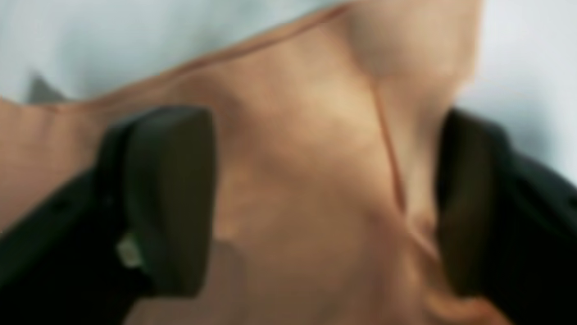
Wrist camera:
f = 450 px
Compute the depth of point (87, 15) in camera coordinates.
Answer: 7.0 in
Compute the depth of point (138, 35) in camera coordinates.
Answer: 6.9 in
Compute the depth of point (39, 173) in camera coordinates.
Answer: 5.8 in
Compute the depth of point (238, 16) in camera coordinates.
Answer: 6.5 in
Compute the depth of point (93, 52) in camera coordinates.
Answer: 7.0 in
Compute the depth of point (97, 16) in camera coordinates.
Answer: 7.0 in
